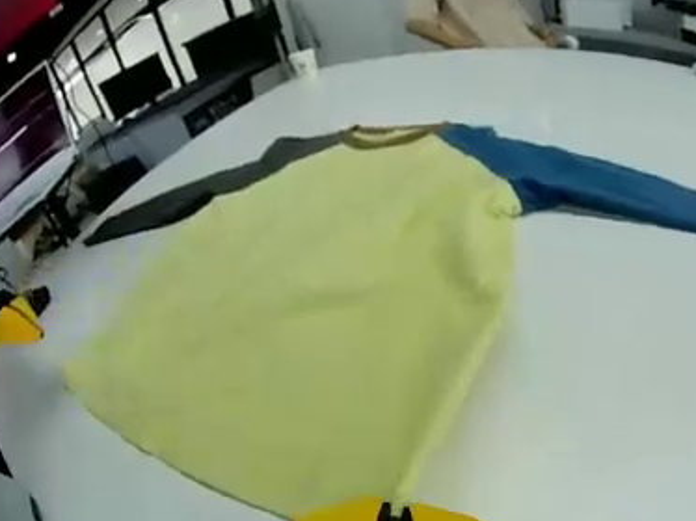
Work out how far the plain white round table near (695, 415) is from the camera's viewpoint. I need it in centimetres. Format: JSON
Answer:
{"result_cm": 13}
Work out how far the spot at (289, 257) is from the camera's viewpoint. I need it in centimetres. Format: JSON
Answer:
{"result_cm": 31}
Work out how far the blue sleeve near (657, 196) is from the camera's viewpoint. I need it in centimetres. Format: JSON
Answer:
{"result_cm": 26}
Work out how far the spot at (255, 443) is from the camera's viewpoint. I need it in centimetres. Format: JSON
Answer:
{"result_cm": 19}
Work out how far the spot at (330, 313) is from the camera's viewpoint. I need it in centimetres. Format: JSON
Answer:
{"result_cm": 25}
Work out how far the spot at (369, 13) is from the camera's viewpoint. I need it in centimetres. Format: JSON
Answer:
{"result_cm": 224}
